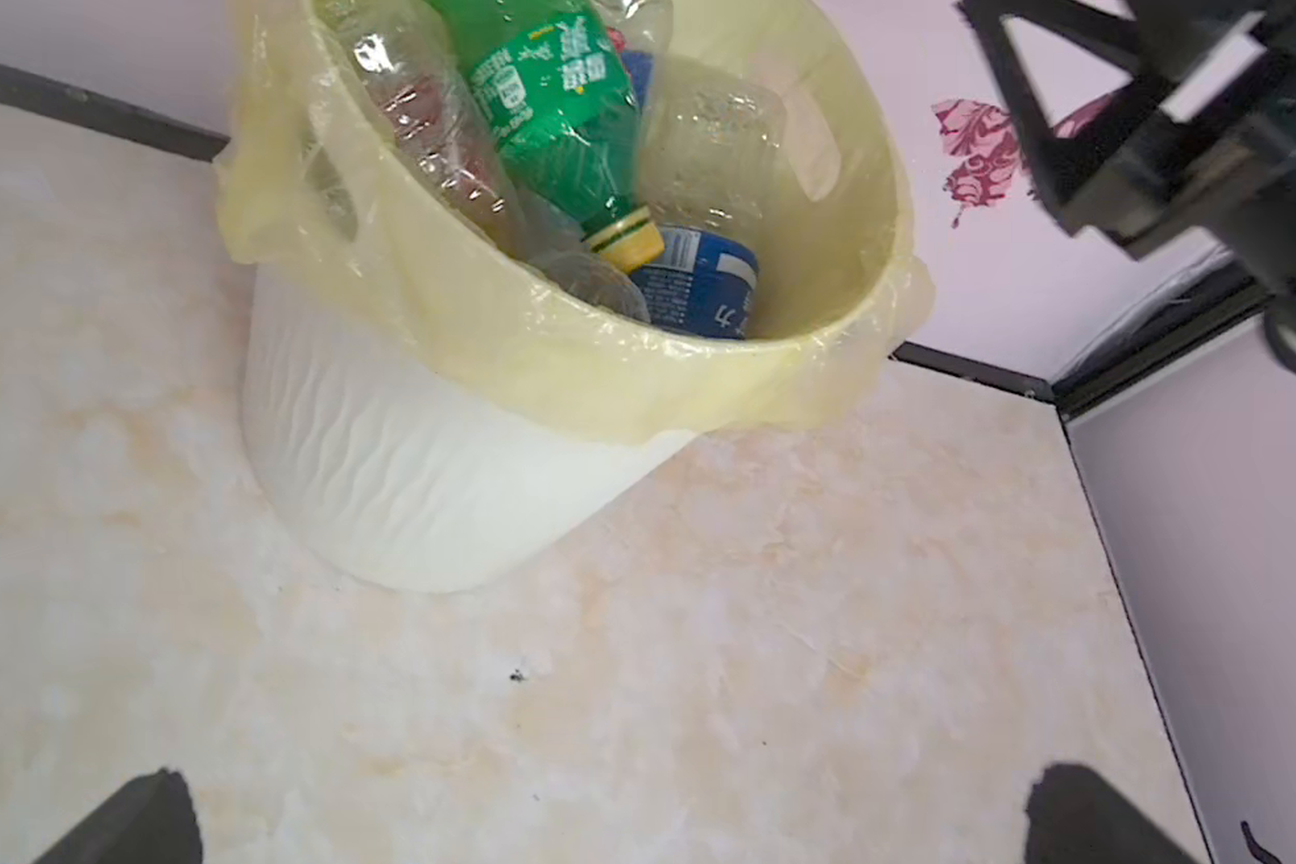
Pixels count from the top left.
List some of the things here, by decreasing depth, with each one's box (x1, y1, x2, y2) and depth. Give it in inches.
clear plastic bottle: [638, 57, 782, 244], 19.3 in
white trash bin: [241, 266, 693, 592], 15.1 in

